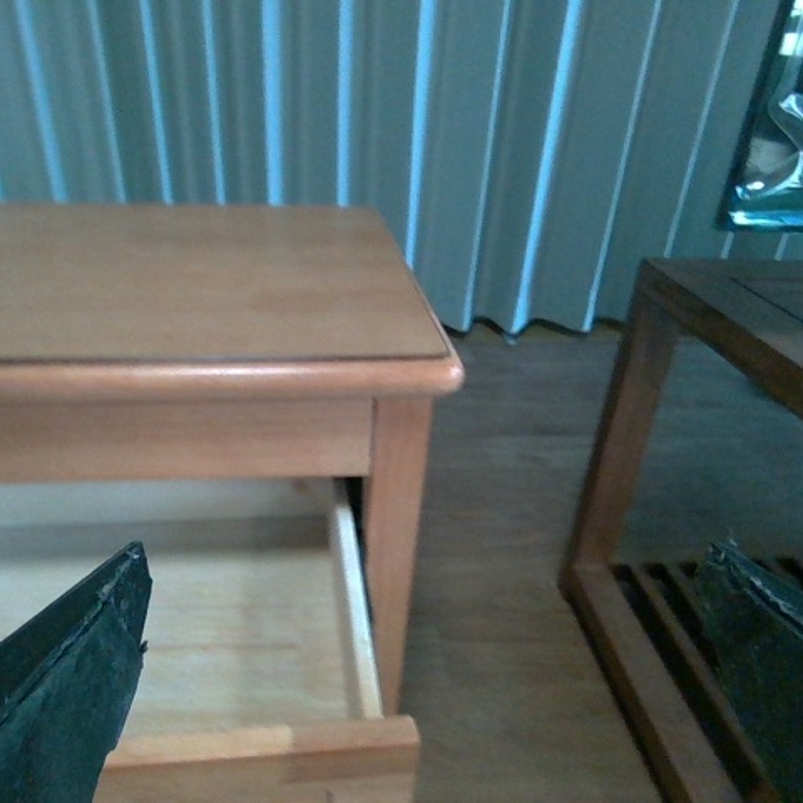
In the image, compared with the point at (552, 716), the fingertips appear higher.
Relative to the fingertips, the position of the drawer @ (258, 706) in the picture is lower.
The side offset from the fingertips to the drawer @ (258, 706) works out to 67 millimeters left.
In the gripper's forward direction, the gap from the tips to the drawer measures 183 millimeters.
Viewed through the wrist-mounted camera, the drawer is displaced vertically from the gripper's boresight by 290 millimeters down.
